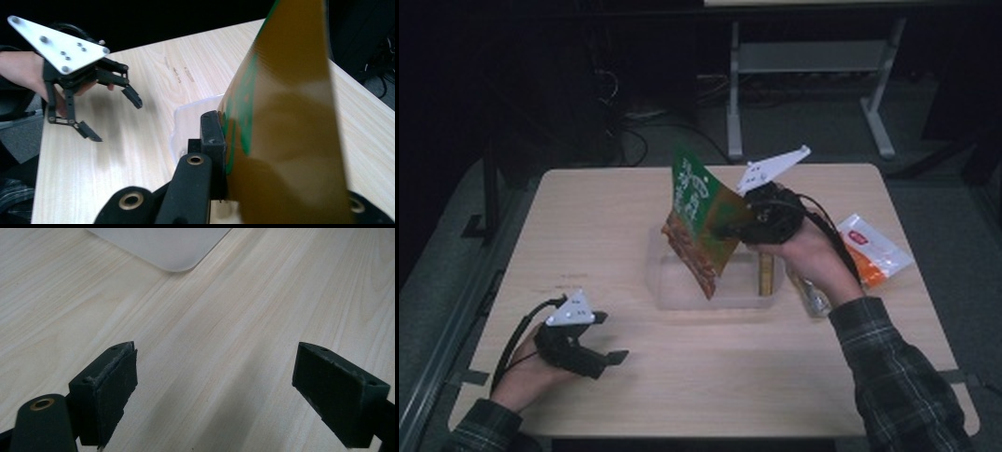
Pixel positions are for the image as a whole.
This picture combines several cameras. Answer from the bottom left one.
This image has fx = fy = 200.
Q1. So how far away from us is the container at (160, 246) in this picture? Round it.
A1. 7 in.

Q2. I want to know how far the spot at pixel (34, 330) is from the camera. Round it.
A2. 6 in.

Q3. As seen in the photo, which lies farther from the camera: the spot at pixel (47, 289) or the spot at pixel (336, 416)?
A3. The spot at pixel (47, 289).

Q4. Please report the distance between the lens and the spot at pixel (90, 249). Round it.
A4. 7 in.

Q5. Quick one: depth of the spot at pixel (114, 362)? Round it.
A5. 3 in.

